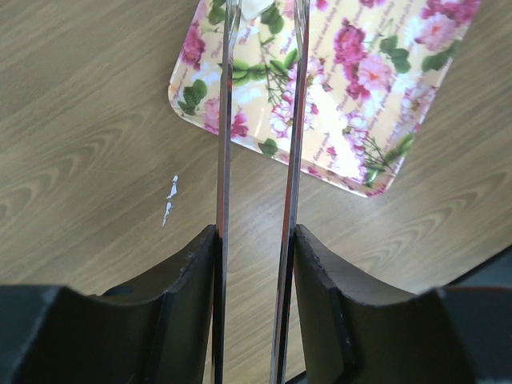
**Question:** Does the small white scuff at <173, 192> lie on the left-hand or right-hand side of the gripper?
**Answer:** left

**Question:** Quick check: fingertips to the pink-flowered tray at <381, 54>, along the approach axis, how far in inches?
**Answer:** 7.5 inches

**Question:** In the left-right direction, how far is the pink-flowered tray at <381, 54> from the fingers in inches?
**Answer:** 4.4 inches right

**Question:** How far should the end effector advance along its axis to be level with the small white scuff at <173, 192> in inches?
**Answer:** 4.0 inches

